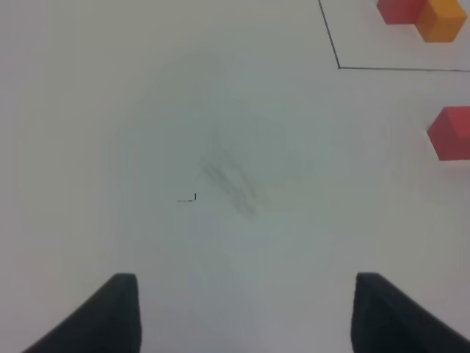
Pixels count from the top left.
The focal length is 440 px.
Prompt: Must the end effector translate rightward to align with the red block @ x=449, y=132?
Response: yes

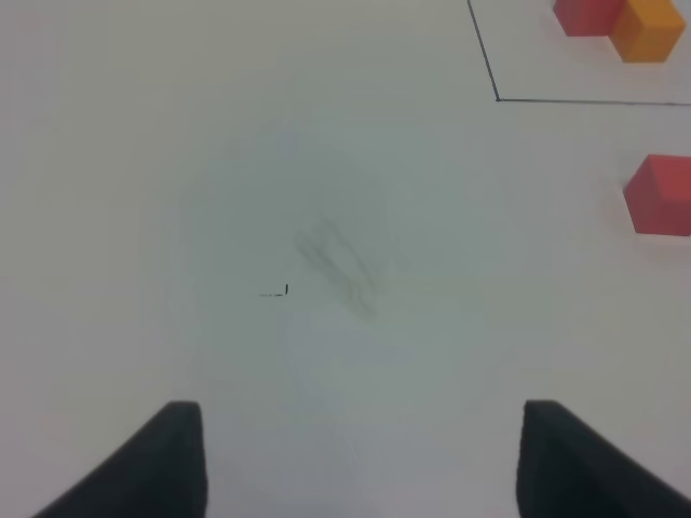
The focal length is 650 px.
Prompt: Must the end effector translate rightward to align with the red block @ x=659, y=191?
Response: yes

